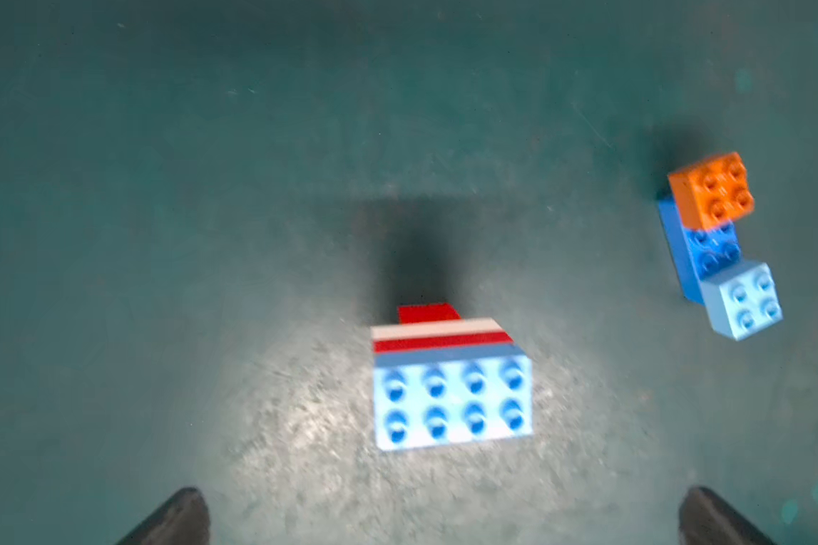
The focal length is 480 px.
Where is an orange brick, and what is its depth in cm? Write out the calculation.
Pixel: (712, 191)
Opposite edges: (702, 162), (723, 224)
Size in pixels = √((723 − 702)² + (224 − 162)²) = 65 px
True size ≈ 3.4 cm
Depth = focal length × true size ÷ size in pixels = 480 × 3.4 ÷ 65 = 25.1 cm
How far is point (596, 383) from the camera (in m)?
0.30
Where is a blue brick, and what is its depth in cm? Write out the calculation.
Pixel: (455, 394)
Opposite edges: (374, 403), (531, 389)
Size in pixels = √((531 − 374)² + (403 − 389)²) = 158 px
True size ≈ 6.4 cm
Depth = focal length × true size ÷ size in pixels = 480 × 6.4 ÷ 158 = 19.4 cm
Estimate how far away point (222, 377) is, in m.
0.27
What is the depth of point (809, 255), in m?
0.32
